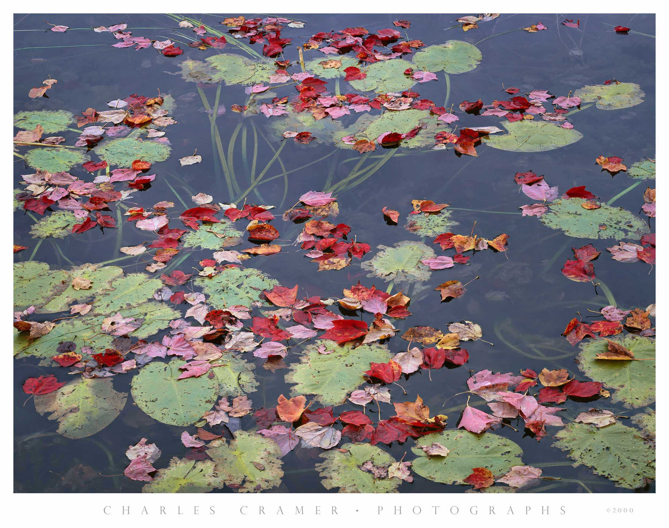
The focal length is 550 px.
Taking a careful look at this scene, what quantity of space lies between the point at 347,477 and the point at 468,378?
55 cm

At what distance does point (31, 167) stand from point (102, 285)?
1.14m

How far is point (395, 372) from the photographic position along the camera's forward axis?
1.88 m

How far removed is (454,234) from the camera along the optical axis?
2434mm

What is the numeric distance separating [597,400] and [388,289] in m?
0.84

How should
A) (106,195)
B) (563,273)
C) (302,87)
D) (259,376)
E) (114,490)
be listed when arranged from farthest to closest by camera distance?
1. (302,87)
2. (106,195)
3. (563,273)
4. (259,376)
5. (114,490)

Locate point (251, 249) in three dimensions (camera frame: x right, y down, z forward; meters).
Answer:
(-0.37, -0.07, 2.41)

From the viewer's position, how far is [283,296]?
7.16 ft

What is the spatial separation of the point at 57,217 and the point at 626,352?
2.51 m

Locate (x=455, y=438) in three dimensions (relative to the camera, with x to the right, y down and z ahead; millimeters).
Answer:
(375, 543, 1700)

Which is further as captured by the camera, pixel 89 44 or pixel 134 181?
pixel 89 44

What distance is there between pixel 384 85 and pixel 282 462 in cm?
262

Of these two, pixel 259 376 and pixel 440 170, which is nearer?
pixel 259 376

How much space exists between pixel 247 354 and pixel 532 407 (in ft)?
3.25

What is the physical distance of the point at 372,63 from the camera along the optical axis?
378 centimetres

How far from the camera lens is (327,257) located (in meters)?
2.35

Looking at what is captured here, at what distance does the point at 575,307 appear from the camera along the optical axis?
210 centimetres

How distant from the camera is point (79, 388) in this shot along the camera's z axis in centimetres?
189

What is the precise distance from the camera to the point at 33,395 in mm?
1887

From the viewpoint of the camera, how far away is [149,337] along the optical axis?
205 cm

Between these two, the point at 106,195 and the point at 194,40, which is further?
the point at 194,40

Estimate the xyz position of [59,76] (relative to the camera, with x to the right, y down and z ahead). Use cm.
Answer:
(-186, -126, 369)

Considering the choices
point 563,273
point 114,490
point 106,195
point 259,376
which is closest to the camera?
point 114,490
